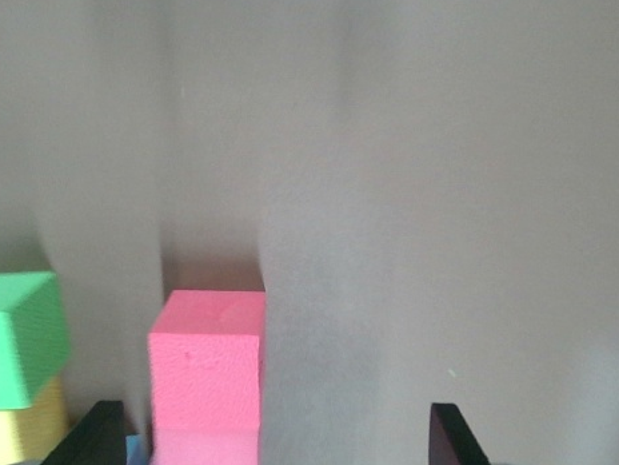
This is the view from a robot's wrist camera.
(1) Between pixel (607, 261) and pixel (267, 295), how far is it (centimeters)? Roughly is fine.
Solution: 22 centimetres
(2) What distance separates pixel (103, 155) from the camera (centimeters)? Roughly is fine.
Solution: 30 centimetres
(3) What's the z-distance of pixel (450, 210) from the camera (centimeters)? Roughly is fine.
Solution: 32 centimetres
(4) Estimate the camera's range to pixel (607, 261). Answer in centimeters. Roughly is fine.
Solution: 34 centimetres
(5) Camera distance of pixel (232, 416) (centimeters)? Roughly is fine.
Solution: 28 centimetres
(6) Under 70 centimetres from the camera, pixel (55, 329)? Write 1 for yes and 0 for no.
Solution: 1
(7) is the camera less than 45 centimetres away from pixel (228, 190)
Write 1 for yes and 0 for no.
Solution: 1
